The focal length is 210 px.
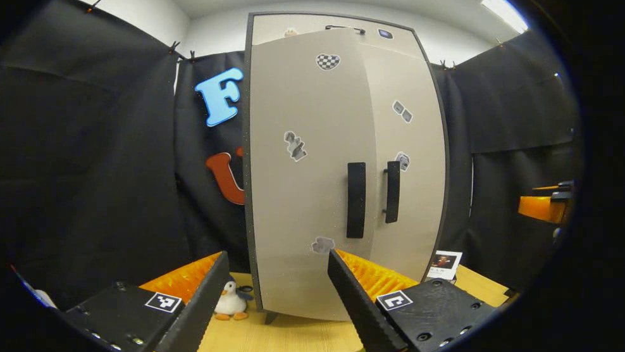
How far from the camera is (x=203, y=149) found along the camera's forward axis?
1.055 meters

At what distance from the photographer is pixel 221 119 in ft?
3.417

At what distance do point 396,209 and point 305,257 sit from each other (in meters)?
0.234

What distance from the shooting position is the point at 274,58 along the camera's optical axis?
389 mm

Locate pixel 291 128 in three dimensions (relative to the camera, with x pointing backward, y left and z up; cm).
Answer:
(-40.1, 4.2, 10.8)

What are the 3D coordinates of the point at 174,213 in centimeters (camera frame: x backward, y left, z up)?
(-92.7, 75.1, -24.8)

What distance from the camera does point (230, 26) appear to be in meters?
1.220

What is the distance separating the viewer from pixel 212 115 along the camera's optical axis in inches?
40.36

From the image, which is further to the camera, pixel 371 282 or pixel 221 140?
pixel 221 140

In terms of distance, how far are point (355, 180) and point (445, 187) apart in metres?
0.353

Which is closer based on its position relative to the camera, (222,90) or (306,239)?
(306,239)

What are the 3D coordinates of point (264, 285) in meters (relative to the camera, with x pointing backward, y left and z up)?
(-0.503, 0.126, -0.365)

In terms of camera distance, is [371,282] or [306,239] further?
[306,239]

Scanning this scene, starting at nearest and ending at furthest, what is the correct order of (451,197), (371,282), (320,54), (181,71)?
(371,282)
(320,54)
(181,71)
(451,197)

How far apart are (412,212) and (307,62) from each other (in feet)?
1.520

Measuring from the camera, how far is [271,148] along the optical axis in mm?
429

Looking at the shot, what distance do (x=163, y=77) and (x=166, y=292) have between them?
118.6cm

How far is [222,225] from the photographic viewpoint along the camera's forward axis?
3.738 feet

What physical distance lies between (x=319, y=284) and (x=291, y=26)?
2.541 ft

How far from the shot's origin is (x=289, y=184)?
0.422 metres

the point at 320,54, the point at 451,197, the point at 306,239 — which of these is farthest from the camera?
the point at 451,197

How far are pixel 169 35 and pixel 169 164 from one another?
1355 mm

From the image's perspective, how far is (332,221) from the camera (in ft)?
1.299
